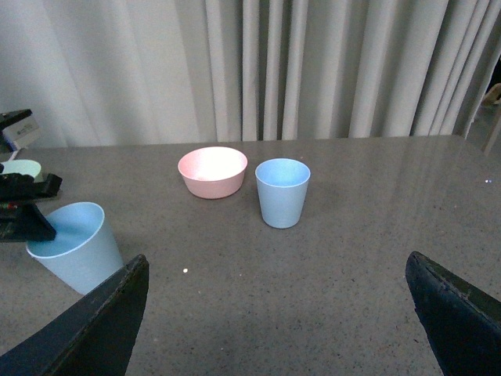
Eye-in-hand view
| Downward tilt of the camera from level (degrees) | 33 |
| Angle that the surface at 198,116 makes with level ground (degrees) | 85 |
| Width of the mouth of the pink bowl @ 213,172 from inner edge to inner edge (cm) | 10.9 |
